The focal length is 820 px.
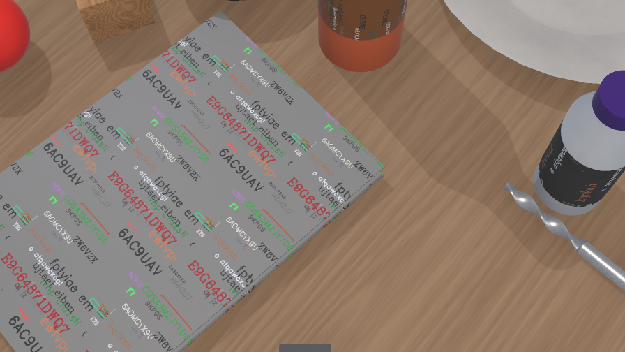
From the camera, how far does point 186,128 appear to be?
0.543 m

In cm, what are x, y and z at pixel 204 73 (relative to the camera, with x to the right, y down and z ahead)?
(-7.4, -7.0, 56.0)

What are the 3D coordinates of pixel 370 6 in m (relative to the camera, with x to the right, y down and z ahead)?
(0.036, -0.105, 0.506)

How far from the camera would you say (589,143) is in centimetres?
45.3

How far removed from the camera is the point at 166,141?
539 millimetres

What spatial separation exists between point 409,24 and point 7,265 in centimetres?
32.0

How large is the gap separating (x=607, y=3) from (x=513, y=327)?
25.4 centimetres

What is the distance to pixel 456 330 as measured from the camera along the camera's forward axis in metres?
0.500

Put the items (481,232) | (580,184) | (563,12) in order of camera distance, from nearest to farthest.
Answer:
1. (580,184)
2. (481,232)
3. (563,12)

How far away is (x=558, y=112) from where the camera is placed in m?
0.561

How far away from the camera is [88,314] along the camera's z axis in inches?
19.37

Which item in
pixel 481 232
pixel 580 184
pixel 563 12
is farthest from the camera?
pixel 563 12

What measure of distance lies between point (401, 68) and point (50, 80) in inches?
9.78

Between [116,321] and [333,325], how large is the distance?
131 millimetres

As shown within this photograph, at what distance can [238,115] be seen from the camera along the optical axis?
54.7 cm

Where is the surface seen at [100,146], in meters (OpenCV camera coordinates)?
(-0.140, -0.020, 0.539)

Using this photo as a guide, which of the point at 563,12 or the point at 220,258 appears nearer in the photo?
the point at 220,258

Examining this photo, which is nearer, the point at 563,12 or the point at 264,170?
the point at 264,170

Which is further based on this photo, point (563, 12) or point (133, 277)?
point (563, 12)

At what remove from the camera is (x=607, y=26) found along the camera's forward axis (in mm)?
584

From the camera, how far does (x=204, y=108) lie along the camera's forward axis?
1.801 ft

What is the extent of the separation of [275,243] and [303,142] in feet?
0.238

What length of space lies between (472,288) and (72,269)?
0.249 m
